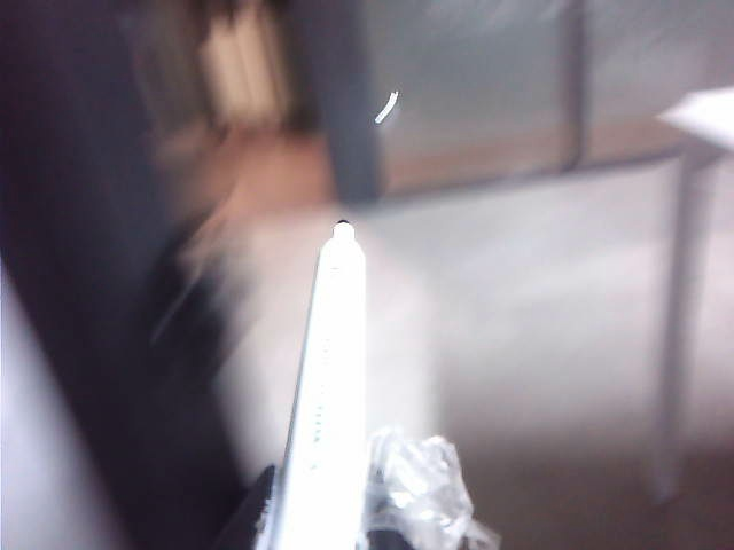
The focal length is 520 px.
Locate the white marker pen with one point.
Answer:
[327, 367]

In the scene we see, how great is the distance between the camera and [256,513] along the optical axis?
85mm

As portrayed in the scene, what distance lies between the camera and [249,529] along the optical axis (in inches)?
3.22
